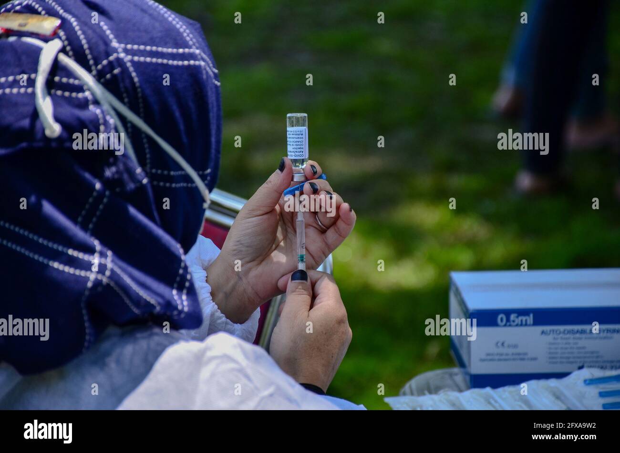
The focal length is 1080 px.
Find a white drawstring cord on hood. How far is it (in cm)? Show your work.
Position in the image: (105, 103)
Edge pixels: (20, 38), (208, 190)
Apparent size = √((208 − 20)² + (190 − 38)²) = 242 px
True size ≈ 17.0 cm
Distance = focal length × true size / apparent size = 1080 × 17.0 / 242 = 75.9 cm
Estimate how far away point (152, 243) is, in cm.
77.6
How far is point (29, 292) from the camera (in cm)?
75.2
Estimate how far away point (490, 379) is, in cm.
99.8
